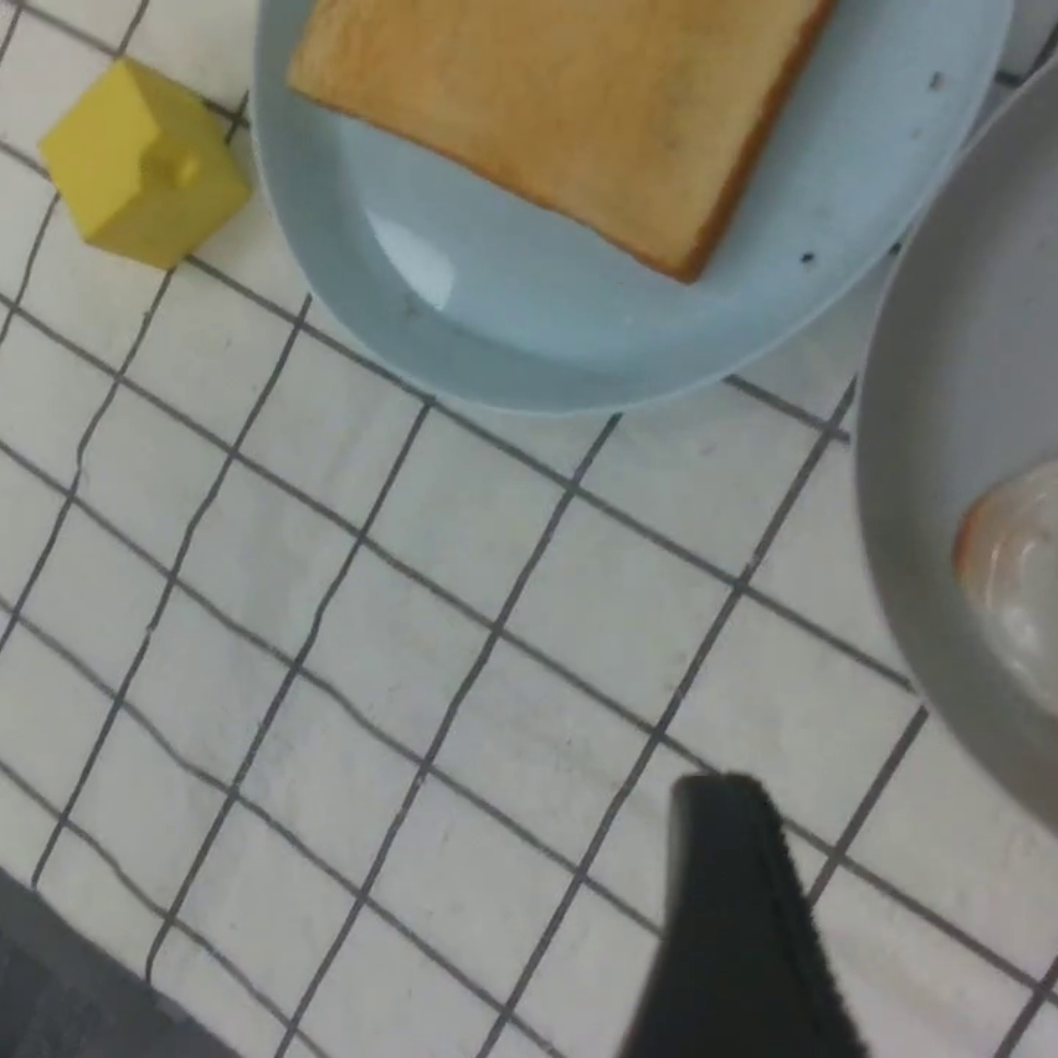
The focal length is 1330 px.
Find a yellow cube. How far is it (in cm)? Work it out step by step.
Position in the image: (137, 159)
Edge pixels: (75, 223), (207, 111)
Size in pixels = √((207 − 75)² + (223 − 111)²) = 173 px
True size ≈ 5.0 cm
Distance from the camera = focal length × true size ÷ size in pixels = 1330 × 5.0 ÷ 173 = 38.4 cm
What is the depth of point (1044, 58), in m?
0.284
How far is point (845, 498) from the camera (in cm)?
29.8
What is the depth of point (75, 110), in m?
0.360
